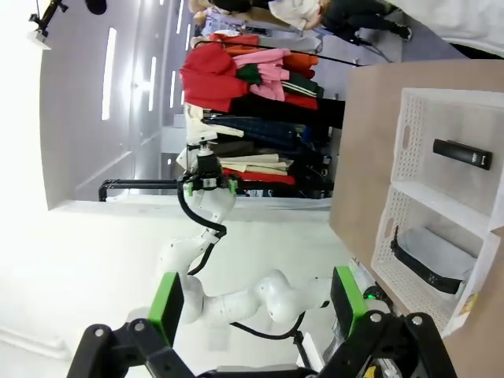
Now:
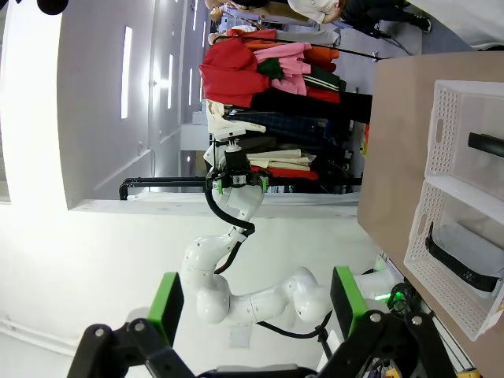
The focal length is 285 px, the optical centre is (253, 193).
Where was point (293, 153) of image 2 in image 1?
[270, 158]
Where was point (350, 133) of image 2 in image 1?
[329, 139]
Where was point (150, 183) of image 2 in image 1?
[129, 185]
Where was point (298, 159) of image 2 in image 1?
[275, 164]
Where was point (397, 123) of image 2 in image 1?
[368, 129]
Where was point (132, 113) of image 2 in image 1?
[114, 115]
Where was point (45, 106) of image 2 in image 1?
[27, 106]
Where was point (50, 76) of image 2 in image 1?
[34, 76]
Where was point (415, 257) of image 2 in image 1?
[382, 260]
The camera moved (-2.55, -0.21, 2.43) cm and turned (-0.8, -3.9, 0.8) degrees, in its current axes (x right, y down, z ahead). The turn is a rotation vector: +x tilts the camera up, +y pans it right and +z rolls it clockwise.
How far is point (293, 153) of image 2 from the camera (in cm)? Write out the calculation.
In image 1: (270, 158)
Lens distortion: small
Without the rotation = (270, 158) rotated by (0.8, 3.9, -0.8) degrees = (289, 153)
Parallax in x = 289 − 293 = -4 px, too small to triangulate
Estimated depth ≈ 200.9 cm
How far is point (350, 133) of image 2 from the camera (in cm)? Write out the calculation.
In image 1: (329, 139)
Lens distortion: too large to triangulate
Estimated depth ≈ 314.8 cm
